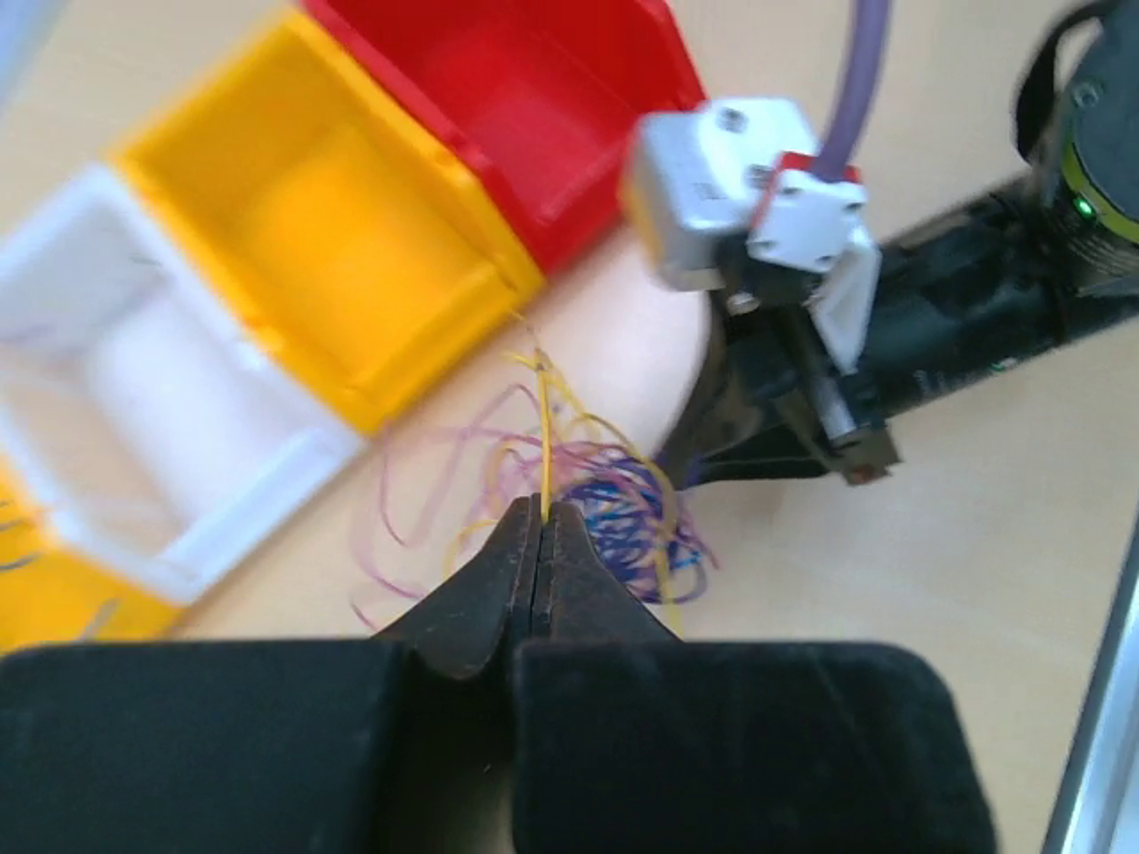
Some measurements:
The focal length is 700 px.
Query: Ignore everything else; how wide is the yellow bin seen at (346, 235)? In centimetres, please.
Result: I'd put it at 12.1 cm.
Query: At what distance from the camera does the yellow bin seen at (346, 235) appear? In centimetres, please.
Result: About 40.0 cm from the camera.
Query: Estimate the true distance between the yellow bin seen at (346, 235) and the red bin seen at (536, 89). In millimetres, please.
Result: I get 140 mm.
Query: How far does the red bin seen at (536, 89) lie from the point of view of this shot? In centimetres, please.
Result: Somewhere near 40.7 cm.
